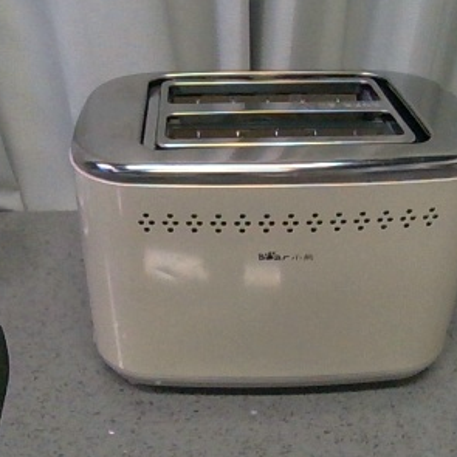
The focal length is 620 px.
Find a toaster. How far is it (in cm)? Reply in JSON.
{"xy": [279, 220], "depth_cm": 34.5}
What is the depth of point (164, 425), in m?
0.41
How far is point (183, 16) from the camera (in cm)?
56.7
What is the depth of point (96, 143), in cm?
35.1
